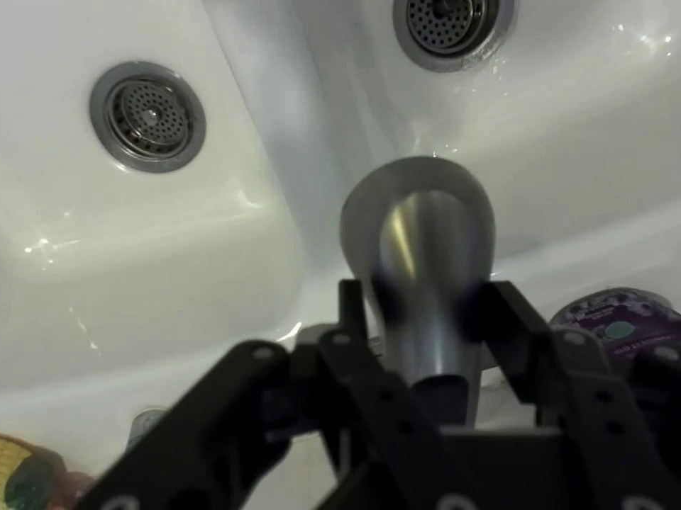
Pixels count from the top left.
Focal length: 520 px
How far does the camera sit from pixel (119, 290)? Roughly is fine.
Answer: ~55 centimetres.
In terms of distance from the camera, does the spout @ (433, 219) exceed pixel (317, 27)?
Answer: No.
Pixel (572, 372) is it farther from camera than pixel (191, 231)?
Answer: No.
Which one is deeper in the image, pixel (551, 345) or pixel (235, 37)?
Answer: Pixel (235, 37).
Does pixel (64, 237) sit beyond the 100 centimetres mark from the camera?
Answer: No.
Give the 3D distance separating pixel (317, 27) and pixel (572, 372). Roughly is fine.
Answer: ~45 centimetres.
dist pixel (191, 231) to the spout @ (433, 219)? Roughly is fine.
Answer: ~47 centimetres.
